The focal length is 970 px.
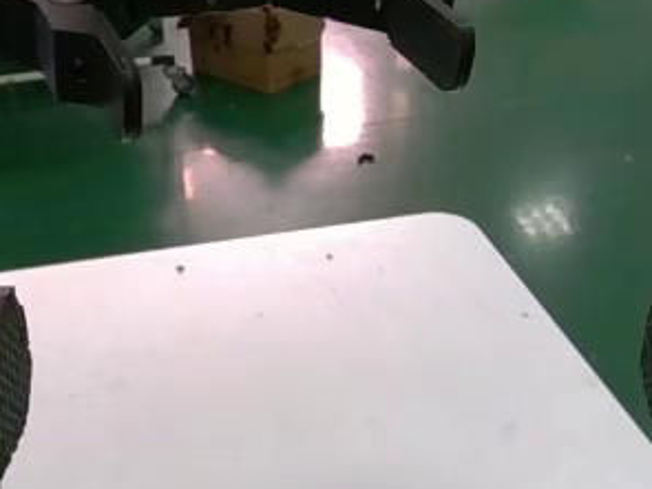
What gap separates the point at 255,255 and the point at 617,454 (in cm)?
39.8

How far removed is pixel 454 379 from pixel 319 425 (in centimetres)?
12.4

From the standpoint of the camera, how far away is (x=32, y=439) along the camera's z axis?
74.2cm

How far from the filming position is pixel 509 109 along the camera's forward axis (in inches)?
107.38

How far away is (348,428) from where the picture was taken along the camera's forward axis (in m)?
0.755

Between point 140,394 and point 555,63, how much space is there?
2459 mm

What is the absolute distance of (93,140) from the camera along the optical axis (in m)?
2.615

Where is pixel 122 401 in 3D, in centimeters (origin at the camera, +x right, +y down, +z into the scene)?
(-16.7, 12.9, 78.0)

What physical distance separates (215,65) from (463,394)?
236.1 centimetres

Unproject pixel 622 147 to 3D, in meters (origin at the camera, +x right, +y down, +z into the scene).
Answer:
(0.752, -0.247, 2.514)

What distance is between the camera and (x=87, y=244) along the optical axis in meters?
2.146

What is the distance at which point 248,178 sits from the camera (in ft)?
7.882

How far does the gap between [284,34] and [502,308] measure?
2.100m

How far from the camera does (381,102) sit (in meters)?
2.776

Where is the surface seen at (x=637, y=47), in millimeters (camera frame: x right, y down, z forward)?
(972, -616, 3093)

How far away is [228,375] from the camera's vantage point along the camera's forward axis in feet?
2.655

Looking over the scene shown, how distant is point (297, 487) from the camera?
70.1cm
